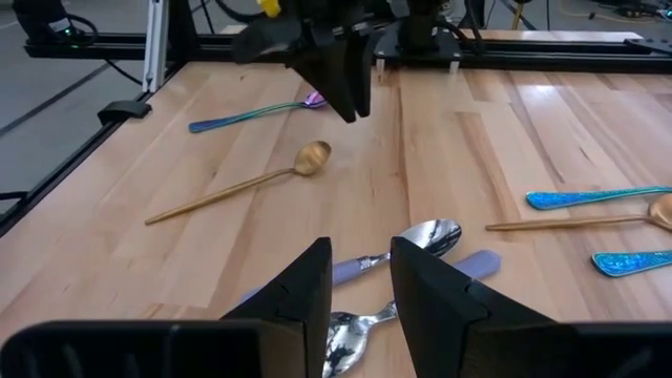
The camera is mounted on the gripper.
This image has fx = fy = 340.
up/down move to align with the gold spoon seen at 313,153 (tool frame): 2.7cm down
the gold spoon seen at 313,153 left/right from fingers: 3.1cm to the left
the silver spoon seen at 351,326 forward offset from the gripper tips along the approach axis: 7.3cm
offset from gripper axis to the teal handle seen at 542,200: 17.3cm to the right, 5.6cm down
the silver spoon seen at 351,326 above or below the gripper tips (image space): below
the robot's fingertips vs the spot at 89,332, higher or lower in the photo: higher
